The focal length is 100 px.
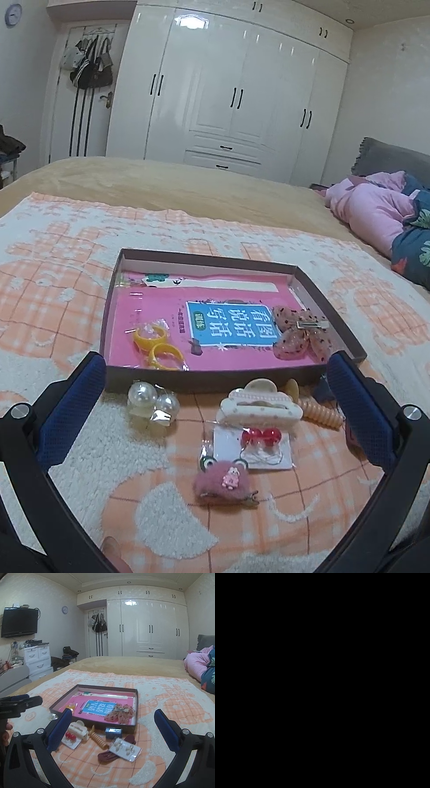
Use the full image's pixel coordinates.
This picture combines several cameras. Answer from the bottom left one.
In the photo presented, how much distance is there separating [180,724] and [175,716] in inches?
1.70

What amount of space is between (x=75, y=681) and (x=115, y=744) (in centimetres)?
53.4

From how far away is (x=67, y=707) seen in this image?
1.197 ft

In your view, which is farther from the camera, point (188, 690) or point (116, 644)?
point (116, 644)

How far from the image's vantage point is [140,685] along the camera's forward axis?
1.803ft

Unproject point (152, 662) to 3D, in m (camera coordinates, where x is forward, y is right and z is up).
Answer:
(1.222, 0.579, 0.232)

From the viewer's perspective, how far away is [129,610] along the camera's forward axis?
2.26m

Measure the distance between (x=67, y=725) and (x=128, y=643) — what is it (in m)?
2.80

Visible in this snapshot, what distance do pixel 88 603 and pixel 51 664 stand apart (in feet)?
7.54

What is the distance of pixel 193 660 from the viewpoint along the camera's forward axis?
2.095 ft

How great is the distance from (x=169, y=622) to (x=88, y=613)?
2.72m

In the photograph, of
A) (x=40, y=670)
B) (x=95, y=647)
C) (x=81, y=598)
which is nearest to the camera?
(x=40, y=670)

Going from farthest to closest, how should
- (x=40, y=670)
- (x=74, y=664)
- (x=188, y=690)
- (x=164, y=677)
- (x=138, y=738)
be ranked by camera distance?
1. (x=40, y=670)
2. (x=74, y=664)
3. (x=164, y=677)
4. (x=188, y=690)
5. (x=138, y=738)

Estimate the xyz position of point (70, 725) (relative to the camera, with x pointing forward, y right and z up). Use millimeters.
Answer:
(263, -109, -129)

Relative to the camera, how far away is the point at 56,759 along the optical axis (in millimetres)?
164

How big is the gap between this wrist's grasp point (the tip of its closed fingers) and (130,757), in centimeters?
14.4

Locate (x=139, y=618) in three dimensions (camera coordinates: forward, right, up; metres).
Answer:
(2.272, 0.841, 1.661)

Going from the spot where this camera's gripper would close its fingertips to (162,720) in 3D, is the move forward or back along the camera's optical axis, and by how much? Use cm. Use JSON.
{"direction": "back", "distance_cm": 4.6}

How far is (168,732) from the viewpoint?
6.8 centimetres

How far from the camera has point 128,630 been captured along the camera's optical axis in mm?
2477

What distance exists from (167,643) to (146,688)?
8.212ft

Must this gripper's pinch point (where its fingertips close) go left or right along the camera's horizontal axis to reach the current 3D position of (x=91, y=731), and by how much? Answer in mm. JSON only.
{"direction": "left", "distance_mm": 52}

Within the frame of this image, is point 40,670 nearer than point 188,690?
No

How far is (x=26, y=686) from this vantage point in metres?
0.61

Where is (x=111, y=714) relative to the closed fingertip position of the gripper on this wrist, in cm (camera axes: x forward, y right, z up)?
(19.5, 0.3, -7.3)

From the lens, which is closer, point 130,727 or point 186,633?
point 130,727

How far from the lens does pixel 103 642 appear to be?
3.30 m
